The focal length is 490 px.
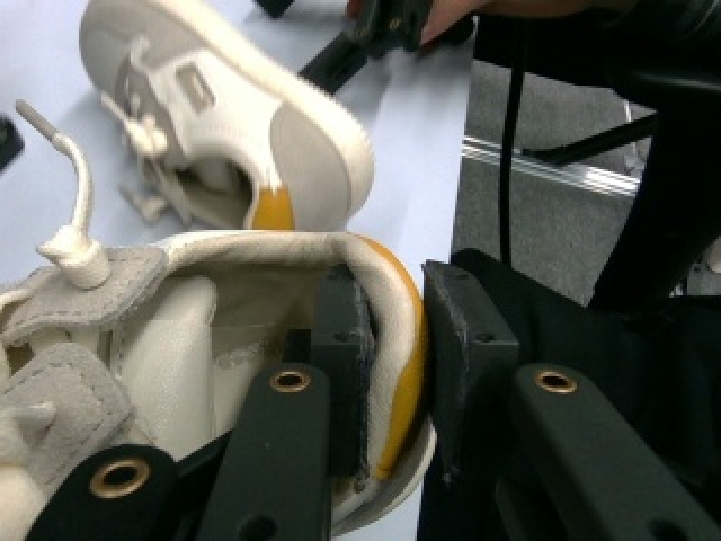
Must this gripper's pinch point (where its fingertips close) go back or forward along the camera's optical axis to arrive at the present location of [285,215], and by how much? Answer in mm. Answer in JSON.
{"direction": "forward", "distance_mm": 73}

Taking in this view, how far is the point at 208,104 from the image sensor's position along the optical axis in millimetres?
189

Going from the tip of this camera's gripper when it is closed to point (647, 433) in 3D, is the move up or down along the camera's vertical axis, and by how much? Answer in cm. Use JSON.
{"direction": "down", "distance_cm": 8.2}

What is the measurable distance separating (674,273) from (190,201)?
40.4 centimetres

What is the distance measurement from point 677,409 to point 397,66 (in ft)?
0.876

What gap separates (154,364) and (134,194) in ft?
0.562

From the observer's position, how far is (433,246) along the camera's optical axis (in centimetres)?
24.6

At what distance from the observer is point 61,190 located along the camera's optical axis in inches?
9.06

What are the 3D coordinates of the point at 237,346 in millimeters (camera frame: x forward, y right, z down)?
(123, -31, 19)

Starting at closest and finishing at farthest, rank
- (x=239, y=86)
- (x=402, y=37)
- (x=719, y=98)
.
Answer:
(x=239, y=86) → (x=402, y=37) → (x=719, y=98)

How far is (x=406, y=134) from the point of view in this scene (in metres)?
0.292

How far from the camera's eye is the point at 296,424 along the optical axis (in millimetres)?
61

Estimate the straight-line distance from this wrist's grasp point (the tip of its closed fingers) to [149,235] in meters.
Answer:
0.153

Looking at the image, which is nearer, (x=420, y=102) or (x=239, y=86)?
(x=239, y=86)

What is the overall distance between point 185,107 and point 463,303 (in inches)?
5.96

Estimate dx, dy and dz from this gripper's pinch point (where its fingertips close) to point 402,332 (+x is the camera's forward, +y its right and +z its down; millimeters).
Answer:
(-28, 0, 3)

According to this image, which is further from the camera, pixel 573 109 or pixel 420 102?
pixel 573 109

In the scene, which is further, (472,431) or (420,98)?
(420,98)

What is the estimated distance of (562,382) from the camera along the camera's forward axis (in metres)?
0.070

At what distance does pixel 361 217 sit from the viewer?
0.818ft

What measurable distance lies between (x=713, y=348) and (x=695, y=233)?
0.467 feet

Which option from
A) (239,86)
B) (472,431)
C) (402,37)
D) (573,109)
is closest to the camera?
(472,431)

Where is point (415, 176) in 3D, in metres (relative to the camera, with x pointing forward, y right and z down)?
(0.272, 0.030, -0.052)

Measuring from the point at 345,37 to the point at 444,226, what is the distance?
119mm

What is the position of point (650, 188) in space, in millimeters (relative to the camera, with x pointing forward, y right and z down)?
(389, 228, -65)

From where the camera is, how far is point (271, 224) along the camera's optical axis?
0.186m

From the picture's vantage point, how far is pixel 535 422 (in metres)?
0.063
